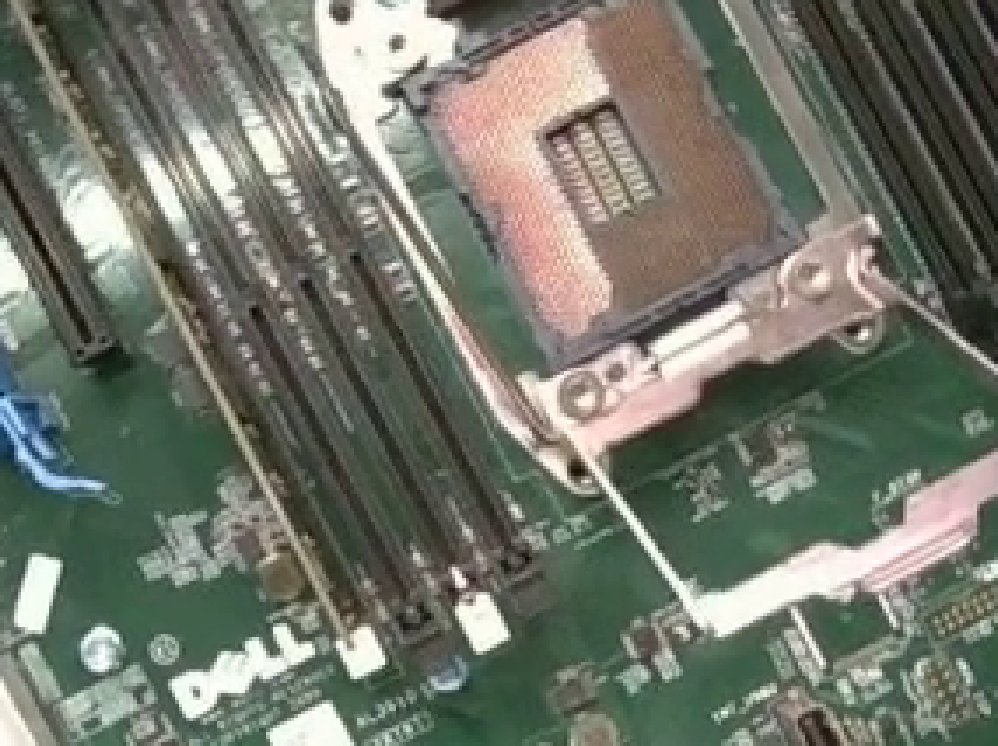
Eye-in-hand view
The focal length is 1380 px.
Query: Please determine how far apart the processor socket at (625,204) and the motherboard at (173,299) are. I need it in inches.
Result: 3.3
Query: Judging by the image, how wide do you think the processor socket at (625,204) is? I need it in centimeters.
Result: 4.8
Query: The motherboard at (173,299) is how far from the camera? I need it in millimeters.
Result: 243
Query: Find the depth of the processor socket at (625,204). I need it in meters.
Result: 0.251
